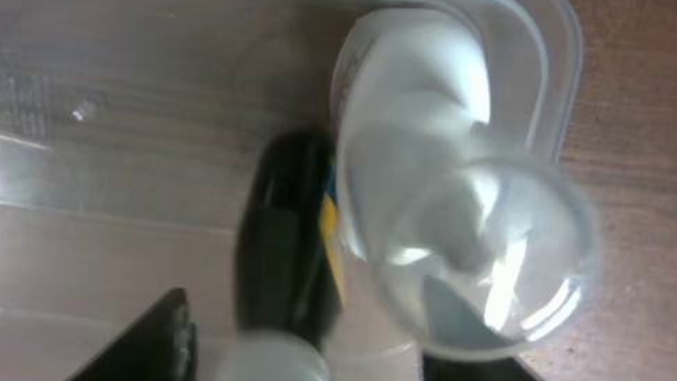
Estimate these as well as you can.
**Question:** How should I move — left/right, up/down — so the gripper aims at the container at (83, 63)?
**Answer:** left: 93 mm, then up: 20 mm

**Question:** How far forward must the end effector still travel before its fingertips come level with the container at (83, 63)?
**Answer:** 131 mm

